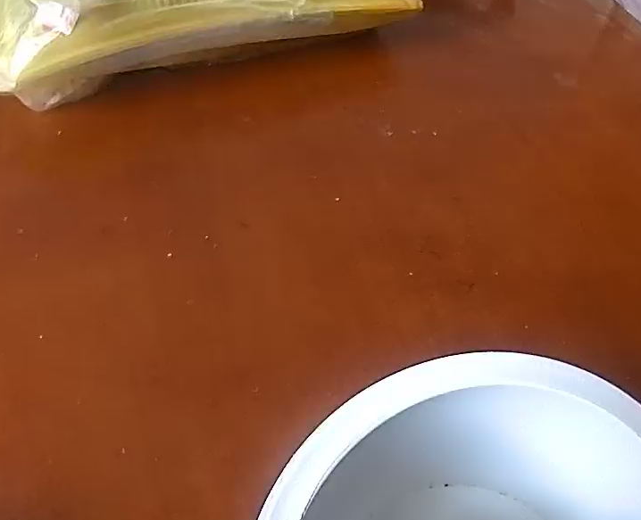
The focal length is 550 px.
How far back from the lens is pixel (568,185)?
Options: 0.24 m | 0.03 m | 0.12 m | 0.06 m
0.24 m
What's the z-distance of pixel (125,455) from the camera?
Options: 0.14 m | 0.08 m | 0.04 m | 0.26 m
0.14 m
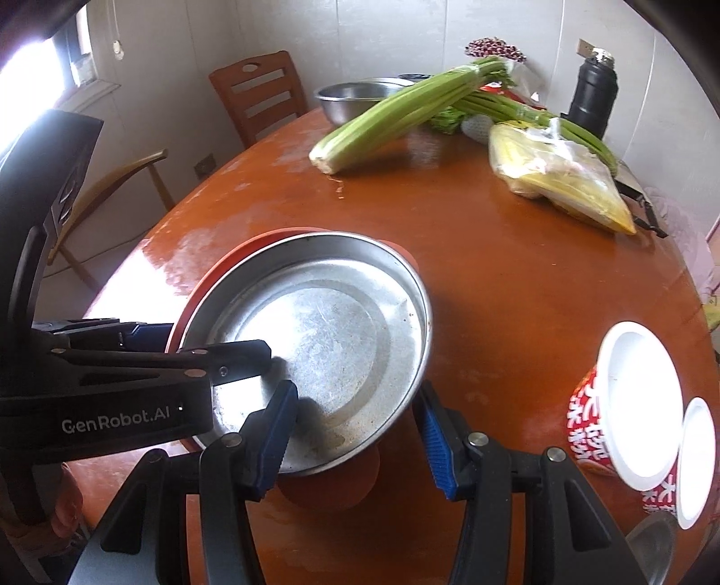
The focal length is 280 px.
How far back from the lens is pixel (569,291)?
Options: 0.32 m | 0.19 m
0.19 m
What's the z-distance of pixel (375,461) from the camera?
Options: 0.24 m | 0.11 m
0.11 m
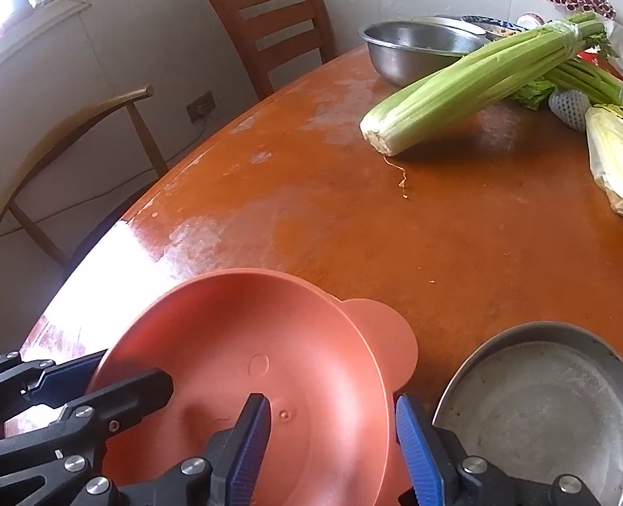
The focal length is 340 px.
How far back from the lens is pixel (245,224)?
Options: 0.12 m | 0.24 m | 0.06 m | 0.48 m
0.24 m
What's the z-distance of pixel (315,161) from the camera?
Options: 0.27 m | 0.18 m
0.27 m
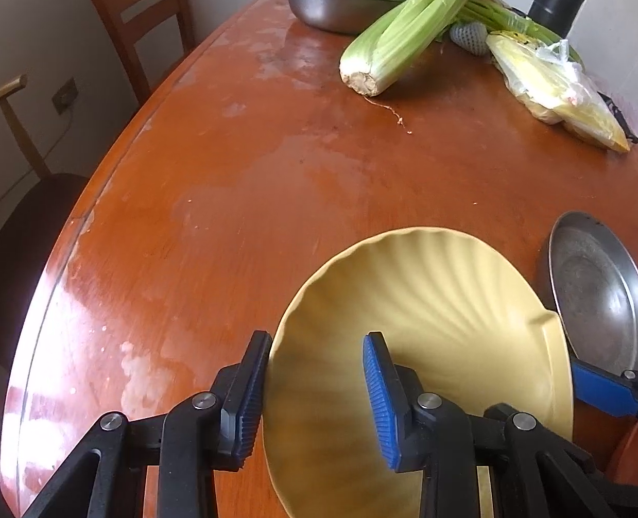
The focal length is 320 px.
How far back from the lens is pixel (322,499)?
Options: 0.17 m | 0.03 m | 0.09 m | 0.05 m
0.09 m
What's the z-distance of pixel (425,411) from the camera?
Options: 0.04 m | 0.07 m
0.07 m
